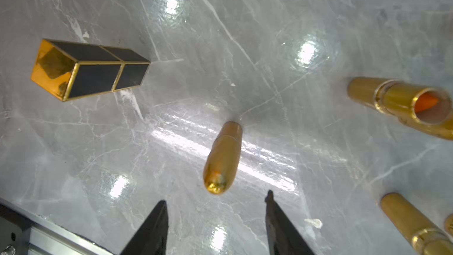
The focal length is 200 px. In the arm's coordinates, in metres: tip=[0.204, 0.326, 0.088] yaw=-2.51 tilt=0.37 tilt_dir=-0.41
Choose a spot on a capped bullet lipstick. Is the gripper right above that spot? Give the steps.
Capped bullet lipstick: at (221, 157)
Spot straight below the gripper: (235, 148)
Offset right in the picture ≈ -0.001 m
Offset up in the picture ≈ 0.018 m (as if seen from straight overhead; perspective puts the point's pixel below the landing spot)
Picture right, in the arm's axes = (cos(yaw), sin(yaw)) = (cos(-2.51), sin(-2.51)) = (-0.807, -0.590)
Picture up, in the arm's axes = (-sin(yaw), cos(yaw)) = (0.590, -0.807)
Move = offset right × picture right + offset up × picture up = -0.001 × (-0.807, -0.590) + 0.018 × (0.590, -0.807) = (0.011, -0.014) m
Goal = tip + move = (0.204, 0.326) + (0.011, -0.014) = (0.215, 0.312) m
Distance to move = √(0.011² + (-0.014)²) = 0.018 m
Lined up (within 0.02 m)? 0.018 < 0.02, so yes
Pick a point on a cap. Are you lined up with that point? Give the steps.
Cap: at (93, 76)
Spot straight below the gripper: (235, 148)
Offset right in the picture ≈ -0.077 m
Offset up in the picture ≈ 0.057 m
Picture right, in the arm's axes = (cos(yaw), sin(yaw)) = (cos(-2.51), sin(-2.51)) = (-0.807, -0.590)
Picture up, in the arm's axes = (-sin(yaw), cos(yaw)) = (0.590, -0.807)
Move = offset right × picture right + offset up × picture up = -0.077 × (-0.807, -0.590) + 0.057 × (0.590, -0.807) = (0.096, -0.001) m
Goal = tip + move = (0.204, 0.326) + (0.096, -0.001) = (0.300, 0.325) m
Distance to move = √(0.096² + (-0.001)²) = 0.096 m
Lined up (within 0.02 m)? 0.096 ≥ 0.02, so no
